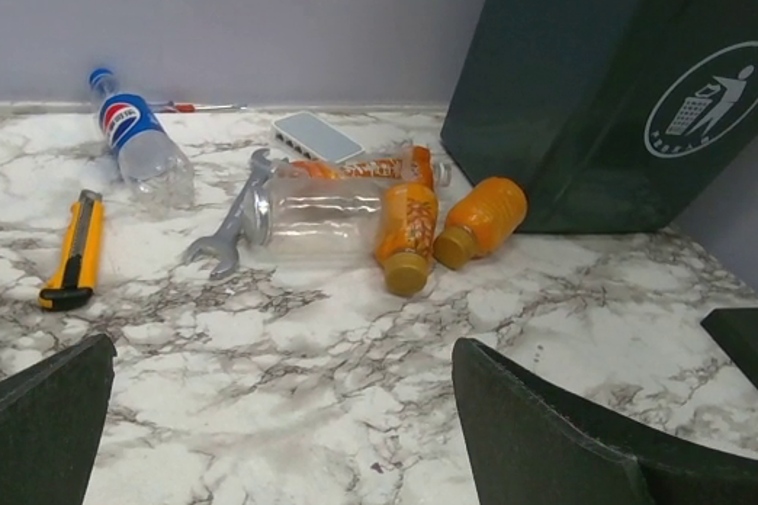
Q1. How far left or right of the fingertips is the wrench in mm? Format: JSON Positive means right.
A1. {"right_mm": -75}

Q2. How far must the end effector move forward until its tips are level with the wrench in mm? Format: JSON
A2. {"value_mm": 287}

Q3. Euclidean distance, fingertips → the bottle near (x=156, y=170) in mm? Format: JSON
A3. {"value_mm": 445}

Q4. Distance from the end of the fingers to the cap near (x=405, y=267), please. (Unit: mm) Format: JSON
A4. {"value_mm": 386}

